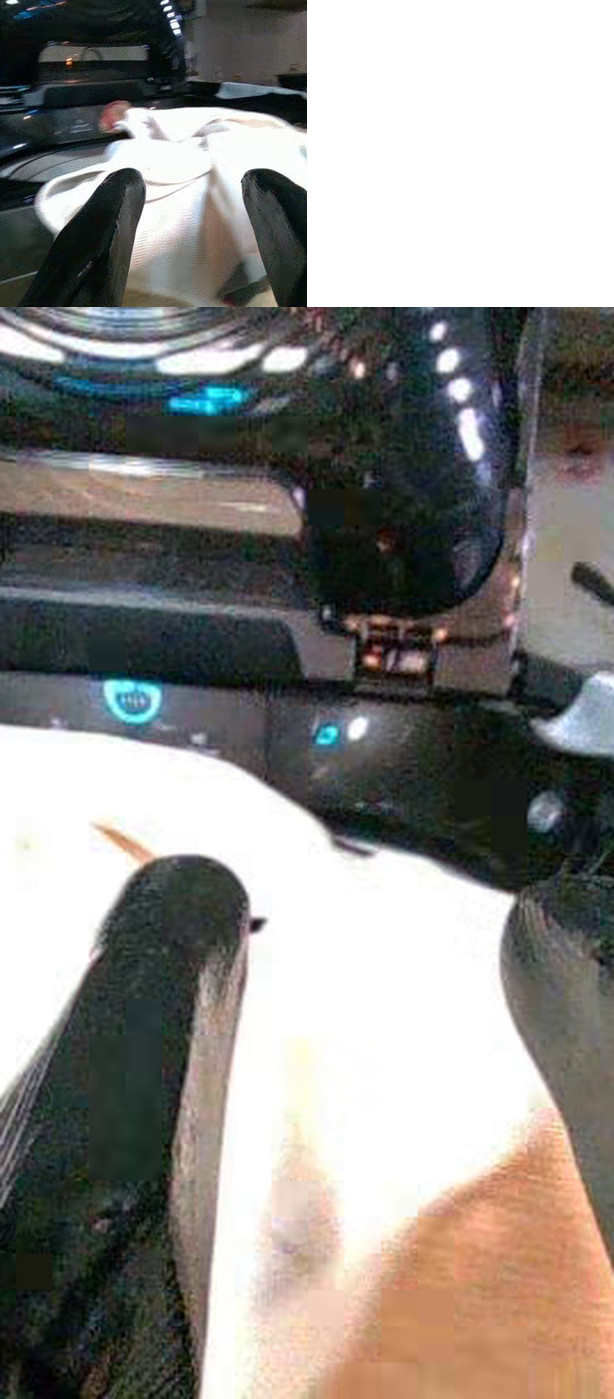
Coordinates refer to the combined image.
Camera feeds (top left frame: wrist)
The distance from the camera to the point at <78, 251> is 2.4 inches.
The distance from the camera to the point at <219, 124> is 10.8 inches.
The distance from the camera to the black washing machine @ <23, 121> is 21.1 inches.
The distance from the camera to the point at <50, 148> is 22.9 inches.
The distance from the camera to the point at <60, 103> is 22.1 inches.
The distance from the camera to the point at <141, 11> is 21.4 inches.
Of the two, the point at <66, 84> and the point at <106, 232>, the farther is the point at <66, 84>.
